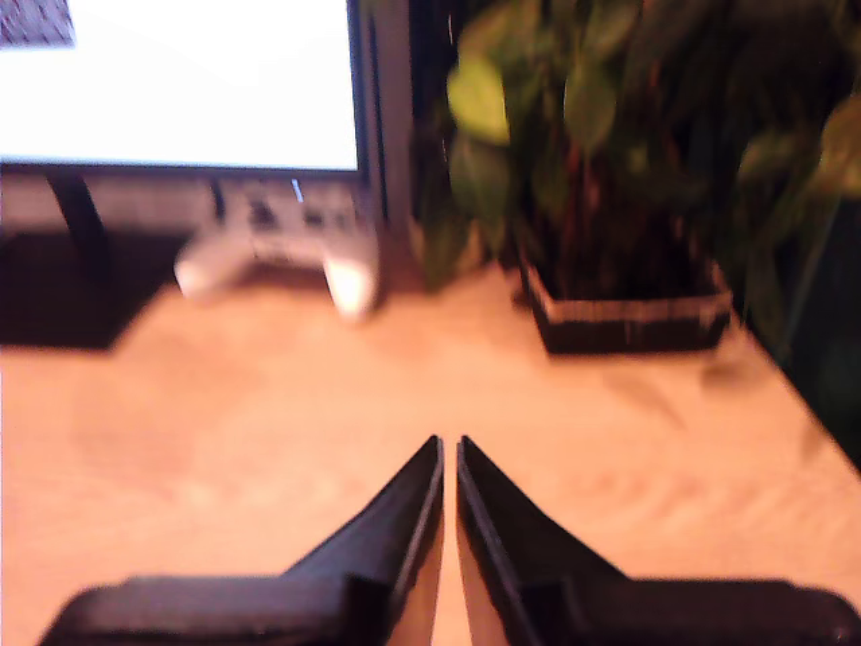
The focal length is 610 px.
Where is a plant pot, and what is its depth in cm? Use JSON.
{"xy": [662, 323], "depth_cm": 40.2}
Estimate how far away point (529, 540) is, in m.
0.087
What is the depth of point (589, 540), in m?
0.302
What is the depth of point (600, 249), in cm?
46.5
